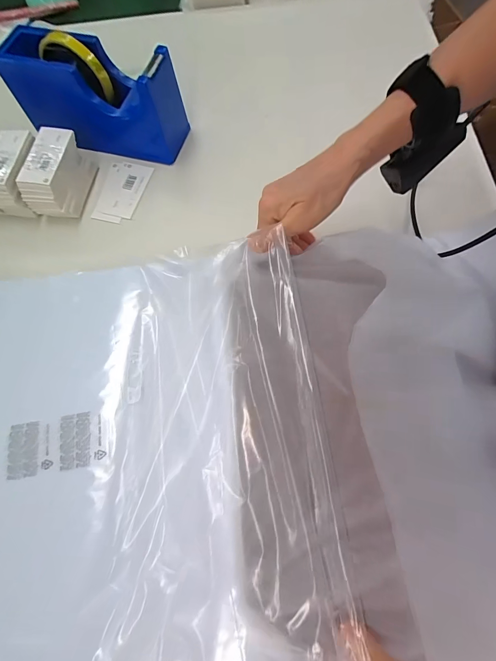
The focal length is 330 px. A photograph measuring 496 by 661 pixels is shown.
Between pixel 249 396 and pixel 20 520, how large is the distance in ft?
0.767

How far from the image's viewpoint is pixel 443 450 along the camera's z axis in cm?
25.1

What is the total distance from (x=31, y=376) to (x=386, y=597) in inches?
14.07

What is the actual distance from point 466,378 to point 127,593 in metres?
0.330

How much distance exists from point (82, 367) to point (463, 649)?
36.3 cm

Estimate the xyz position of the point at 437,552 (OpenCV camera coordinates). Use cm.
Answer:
(12.7, 14.9, 22.0)

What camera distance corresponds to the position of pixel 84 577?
268mm

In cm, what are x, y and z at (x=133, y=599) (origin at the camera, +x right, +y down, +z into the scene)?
(-8.8, 20.6, 25.1)

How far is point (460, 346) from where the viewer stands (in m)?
0.301

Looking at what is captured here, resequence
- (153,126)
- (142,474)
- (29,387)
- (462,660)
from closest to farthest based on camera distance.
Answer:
(462,660) < (142,474) < (29,387) < (153,126)

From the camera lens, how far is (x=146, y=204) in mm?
418

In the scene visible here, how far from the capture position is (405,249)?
0.329 m

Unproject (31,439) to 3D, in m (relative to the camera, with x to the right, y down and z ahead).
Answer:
(-0.204, 0.103, 0.309)

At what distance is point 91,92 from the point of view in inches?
15.12

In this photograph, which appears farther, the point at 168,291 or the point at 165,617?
the point at 168,291

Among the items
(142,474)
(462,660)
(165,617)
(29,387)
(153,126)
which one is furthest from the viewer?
(153,126)

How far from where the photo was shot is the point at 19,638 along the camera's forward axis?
25.7 cm

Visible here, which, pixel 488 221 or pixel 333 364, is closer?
pixel 333 364

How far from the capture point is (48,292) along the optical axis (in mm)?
360

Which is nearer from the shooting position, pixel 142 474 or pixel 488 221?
pixel 142 474

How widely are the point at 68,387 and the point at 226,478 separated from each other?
19.1 centimetres

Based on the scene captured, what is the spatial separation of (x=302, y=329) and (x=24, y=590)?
1.019ft

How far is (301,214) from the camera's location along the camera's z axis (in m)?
0.282
